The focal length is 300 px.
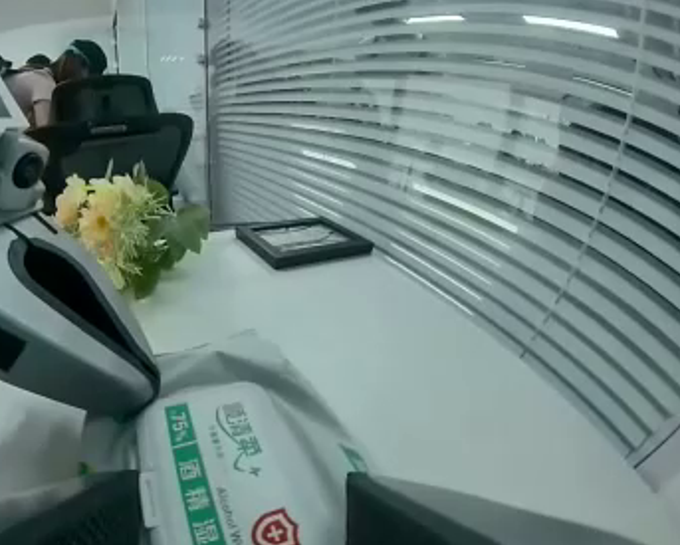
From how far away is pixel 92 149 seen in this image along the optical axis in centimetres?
67.9

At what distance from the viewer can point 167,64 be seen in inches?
46.87

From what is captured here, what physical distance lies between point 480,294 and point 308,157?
392mm

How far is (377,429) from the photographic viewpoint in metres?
0.19

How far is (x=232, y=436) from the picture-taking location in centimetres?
10.7

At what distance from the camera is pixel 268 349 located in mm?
168

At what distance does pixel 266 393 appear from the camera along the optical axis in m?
0.14

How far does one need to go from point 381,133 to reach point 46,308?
17.72 inches

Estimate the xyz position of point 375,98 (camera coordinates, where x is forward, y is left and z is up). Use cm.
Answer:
(43.2, -6.1, 25.1)

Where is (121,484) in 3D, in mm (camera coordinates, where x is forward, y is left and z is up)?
(57, 59, -60)

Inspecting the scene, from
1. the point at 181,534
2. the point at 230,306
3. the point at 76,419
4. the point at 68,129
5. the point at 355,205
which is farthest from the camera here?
the point at 68,129

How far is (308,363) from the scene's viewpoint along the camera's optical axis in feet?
0.75

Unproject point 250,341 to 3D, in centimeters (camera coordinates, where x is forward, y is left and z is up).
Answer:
(17.2, 5.3, -4.2)

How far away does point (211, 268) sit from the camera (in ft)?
1.09

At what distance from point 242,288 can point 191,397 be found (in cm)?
19.7

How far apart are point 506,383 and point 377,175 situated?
1.053 feet

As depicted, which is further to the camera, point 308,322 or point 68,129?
point 68,129

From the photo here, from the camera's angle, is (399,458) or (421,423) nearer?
(399,458)

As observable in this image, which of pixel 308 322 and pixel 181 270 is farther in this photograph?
pixel 181 270

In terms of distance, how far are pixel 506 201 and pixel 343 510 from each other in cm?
33.5

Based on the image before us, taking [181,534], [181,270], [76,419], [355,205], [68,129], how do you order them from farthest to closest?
[68,129]
[355,205]
[181,270]
[76,419]
[181,534]

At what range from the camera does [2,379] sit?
0.06m

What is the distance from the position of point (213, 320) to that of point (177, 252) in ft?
0.29
